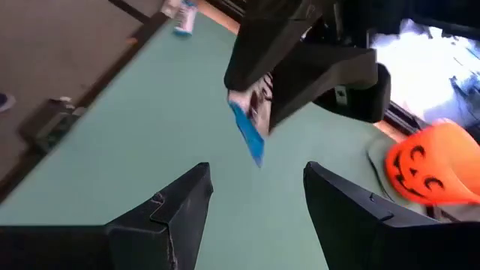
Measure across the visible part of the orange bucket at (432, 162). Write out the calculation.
Physical span ≈ 16.5 cm
Edge pixels: (432, 126), (432, 204)
Apparent span = 204 − 126 = 78 px
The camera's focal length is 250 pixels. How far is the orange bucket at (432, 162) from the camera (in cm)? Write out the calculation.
Depth = focal length × physical span / apparent span = 250 × 16.5 / 78 = 52.9 cm
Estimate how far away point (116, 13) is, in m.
0.44
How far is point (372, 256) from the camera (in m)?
0.06
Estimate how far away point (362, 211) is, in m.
0.07
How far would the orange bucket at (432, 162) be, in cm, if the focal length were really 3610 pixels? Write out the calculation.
Depth = focal length × physical span / apparent span = 3610 × 16.5 / 78 = 763.7 cm
